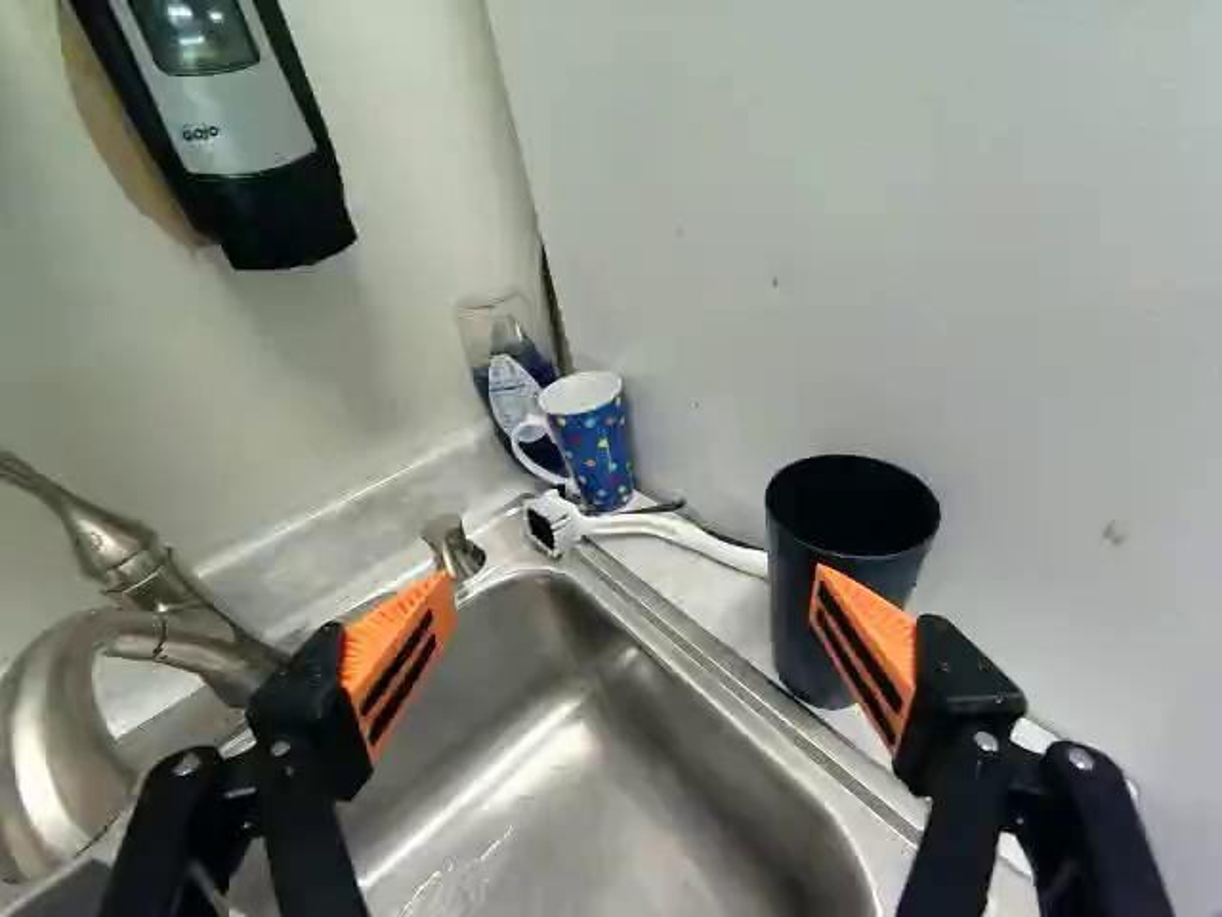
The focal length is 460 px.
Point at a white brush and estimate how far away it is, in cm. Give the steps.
Position in the image: (558, 524)
Endpoints: (526, 521), (723, 541)
Size in pixels = √((723 − 526)² + (541 − 521)²) = 198 px
Actual size ≈ 20.8 cm
Distance from the camera = focal length × actual size / size in pixels = 460 × 20.8 / 198 = 48.3 cm
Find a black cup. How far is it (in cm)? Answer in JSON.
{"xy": [854, 514], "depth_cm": 29.6}
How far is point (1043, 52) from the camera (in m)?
0.162
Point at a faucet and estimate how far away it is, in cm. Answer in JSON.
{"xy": [172, 610], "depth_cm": 32.3}
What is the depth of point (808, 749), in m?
0.310
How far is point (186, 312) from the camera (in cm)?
36.3
